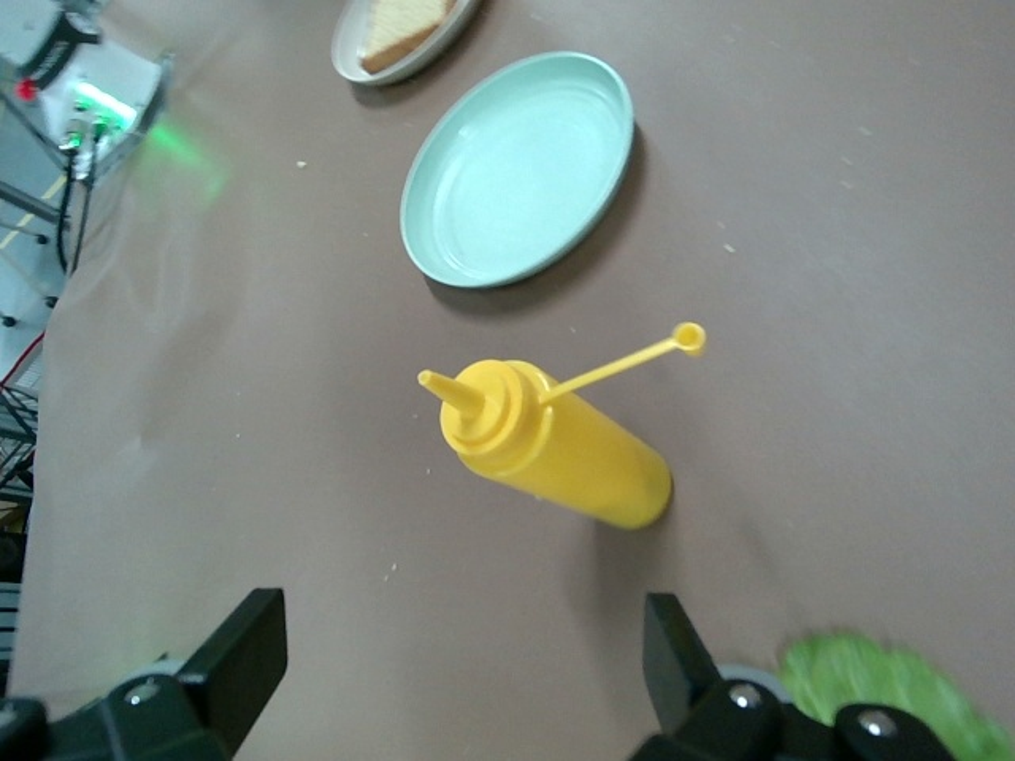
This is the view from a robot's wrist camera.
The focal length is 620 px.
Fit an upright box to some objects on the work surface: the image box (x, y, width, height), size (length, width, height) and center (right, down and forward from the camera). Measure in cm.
- yellow squeeze bottle: [419, 323, 287, 207], [9.3, 4.1, 16.0], [5.1, 1.9, 26.9] cm

